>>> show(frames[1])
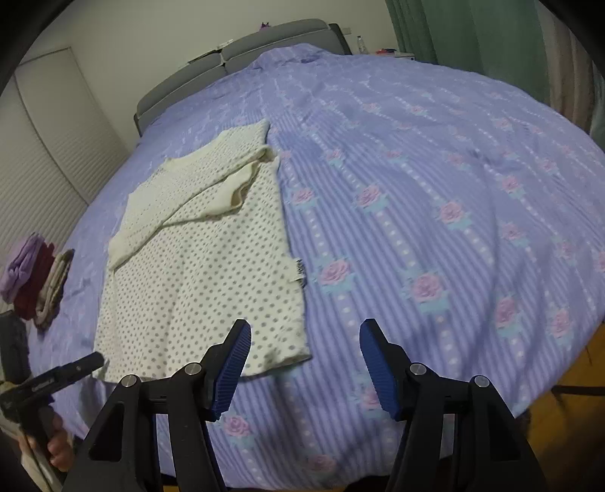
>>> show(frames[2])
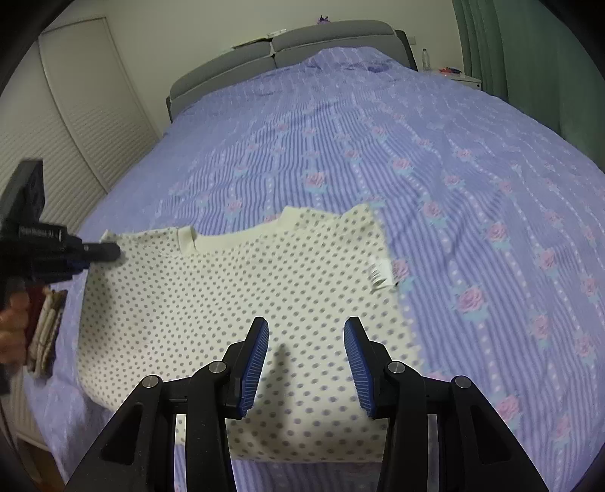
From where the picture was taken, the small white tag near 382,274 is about 15.1 centimeters away.
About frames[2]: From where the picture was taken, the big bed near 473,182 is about 18.7 centimeters away.
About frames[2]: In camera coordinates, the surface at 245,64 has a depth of 112.7 centimeters.
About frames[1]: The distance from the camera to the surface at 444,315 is 11.7 centimeters.
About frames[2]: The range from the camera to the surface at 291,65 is 109.3 centimeters.
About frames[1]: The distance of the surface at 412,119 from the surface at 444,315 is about 23.8 centimeters.
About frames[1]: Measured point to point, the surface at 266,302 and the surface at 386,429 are 11.3 centimeters apart.
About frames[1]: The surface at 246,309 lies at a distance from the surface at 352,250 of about 8.4 centimeters.
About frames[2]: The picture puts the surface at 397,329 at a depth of 12.3 centimeters.
